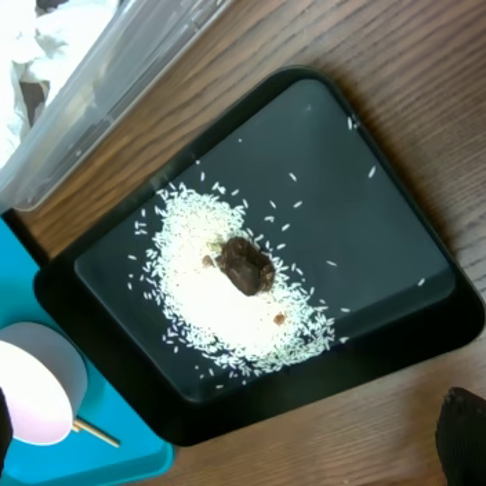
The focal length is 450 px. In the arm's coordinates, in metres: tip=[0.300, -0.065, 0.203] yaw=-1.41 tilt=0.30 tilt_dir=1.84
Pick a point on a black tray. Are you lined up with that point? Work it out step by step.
Black tray: at (290, 131)
Where the gripper would land: (322, 160)
Error right in the image ≈ -0.022 m
Error up in the image ≈ 0.016 m
Image right, in the arm's axes = (cos(yaw), sin(yaw)) = (cos(-1.41), sin(-1.41)) = (0.160, -0.987)
Image up, in the arm's axes = (-sin(yaw), cos(yaw)) = (0.987, 0.160)
Move = error right × image right + error up × image up = -0.022 × (0.160, -0.987) + 0.016 × (0.987, 0.160) = (0.012, 0.024) m
Goal = tip + move = (0.300, -0.065) + (0.012, 0.024) = (0.312, -0.041) m
Length of the move = √(0.012² + 0.024²) = 0.027 m
Lined up (within 0.02 m)? 0.027 ≥ 0.02, so no
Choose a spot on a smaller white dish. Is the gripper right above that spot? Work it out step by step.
Smaller white dish: at (24, 359)
Where the gripper would land: (322, 160)
Error right in the image ≈ -0.223 m
Error up in the image ≈ -0.177 m
Image right, in the arm's axes = (cos(yaw), sin(yaw)) = (cos(-1.41), sin(-1.41)) = (0.160, -0.987)
Image up, in the arm's axes = (-sin(yaw), cos(yaw)) = (0.987, 0.160)
Move = error right × image right + error up × image up = -0.223 × (0.160, -0.987) + (-0.177) × (0.987, 0.160) = (-0.210, 0.192) m
Goal = tip + move = (0.300, -0.065) + (-0.210, 0.192) = (0.090, 0.127) m
Length of the move = √((-0.210)² + 0.192²) = 0.285 m
Lined up (within 0.02 m)? 0.285 ≥ 0.02, so no
